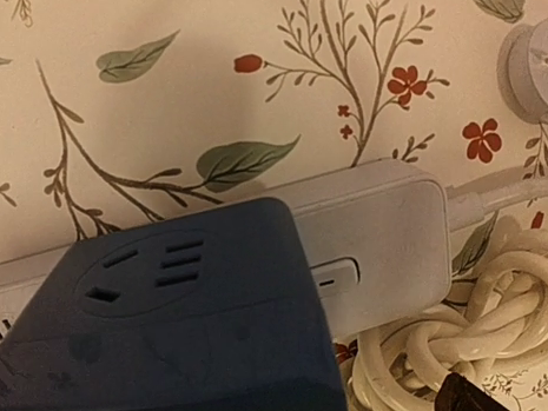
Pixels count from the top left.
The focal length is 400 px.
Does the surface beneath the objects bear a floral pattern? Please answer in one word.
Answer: Yes
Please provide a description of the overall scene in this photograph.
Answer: A white power strip lies on a cream surface decorated with a pattern of red flowers, green leaves and brown stems. A dark blue block with socket openings on its top is positioned against the strip in the foreground. A bundled, pale cord rests at the lower right.
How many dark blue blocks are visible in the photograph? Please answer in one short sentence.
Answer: There is one dark blue block.
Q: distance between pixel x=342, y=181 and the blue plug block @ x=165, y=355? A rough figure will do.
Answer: 0.08 m.
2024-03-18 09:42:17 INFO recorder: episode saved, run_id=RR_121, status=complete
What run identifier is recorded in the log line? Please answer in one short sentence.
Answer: The run identifier is RR_121.
